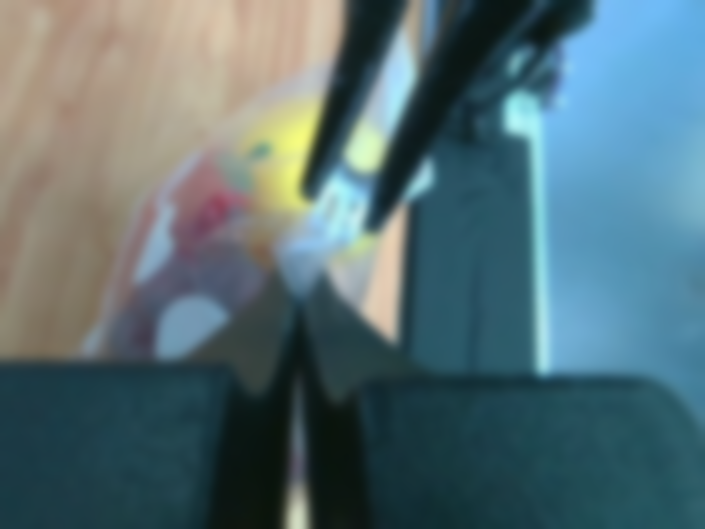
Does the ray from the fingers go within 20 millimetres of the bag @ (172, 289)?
no
